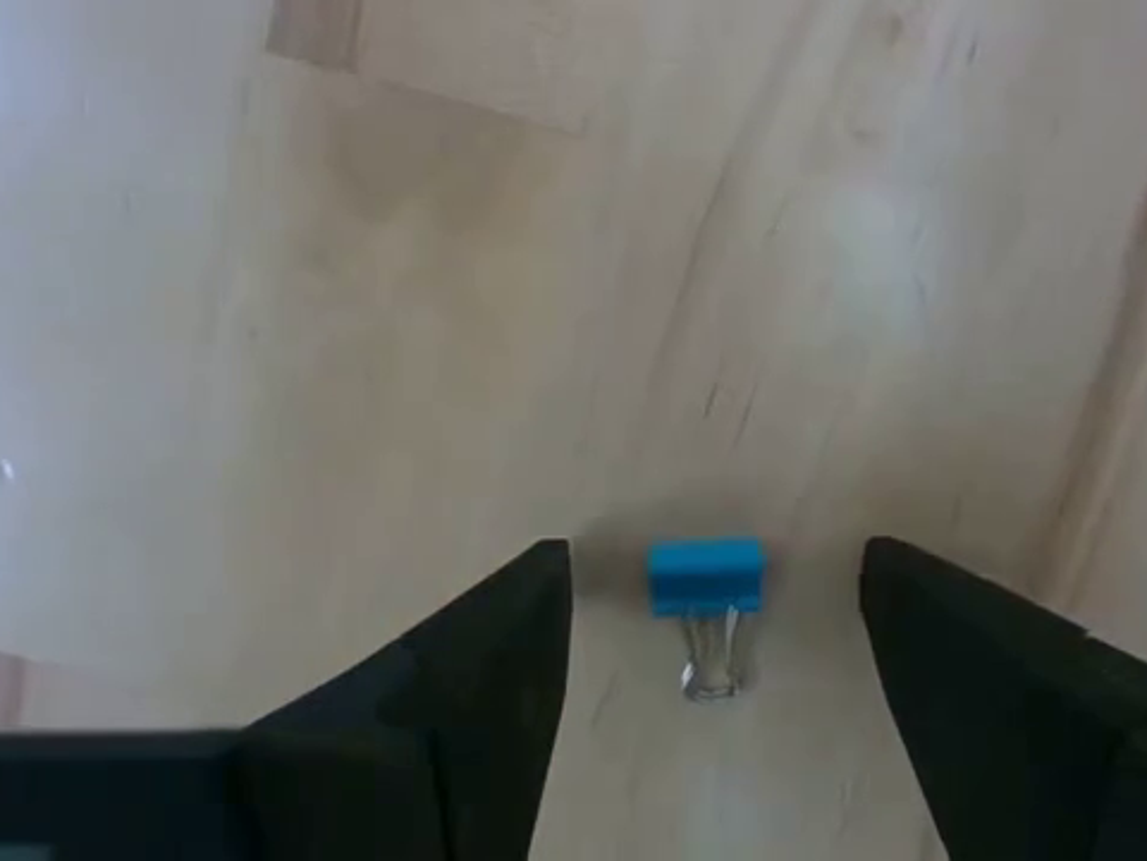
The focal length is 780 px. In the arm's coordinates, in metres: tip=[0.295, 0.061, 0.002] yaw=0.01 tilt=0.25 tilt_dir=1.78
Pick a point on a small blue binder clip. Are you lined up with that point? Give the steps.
Small blue binder clip: at (708, 575)
Spot straight below the gripper: (721, 569)
Error right in the picture ~ -0.002 m
Error up in the picture ~ 0.001 m
Picture right, in the arm's axes = (cos(yaw), sin(yaw)) = (cos(0.01), sin(0.01)) = (1.000, 0.010)
Picture up, in the arm's axes = (-sin(yaw), cos(yaw)) = (-0.010, 1.000)
Move = error right * picture right + error up * picture up = -0.002 * (1.000, 0.010) + 0.001 * (-0.010, 1.000) = (-0.002, 0.001) m
Target = tip + move = (0.295, 0.061) + (-0.002, 0.001) = (0.293, 0.062) m
Length of the move = sqrt((-0.002)**2 + 0.001**2) = 0.002 m
Lined up (within 0.02 m)? 0.002 < 0.02, so yes
